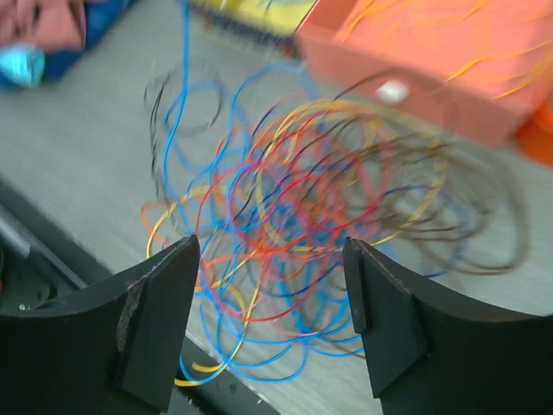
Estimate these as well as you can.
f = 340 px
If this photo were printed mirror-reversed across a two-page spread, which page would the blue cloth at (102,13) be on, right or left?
Right
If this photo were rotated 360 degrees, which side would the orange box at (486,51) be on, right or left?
Right
